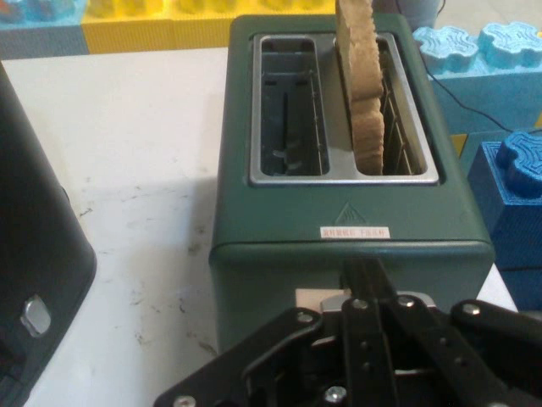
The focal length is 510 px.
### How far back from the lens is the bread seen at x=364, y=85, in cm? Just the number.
24.4

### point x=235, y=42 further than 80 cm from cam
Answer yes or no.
no

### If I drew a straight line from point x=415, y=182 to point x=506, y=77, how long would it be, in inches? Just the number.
36.1

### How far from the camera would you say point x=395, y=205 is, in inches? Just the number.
9.2

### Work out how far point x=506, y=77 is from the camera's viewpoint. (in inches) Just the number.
40.8

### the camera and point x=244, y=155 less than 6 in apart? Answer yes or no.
no

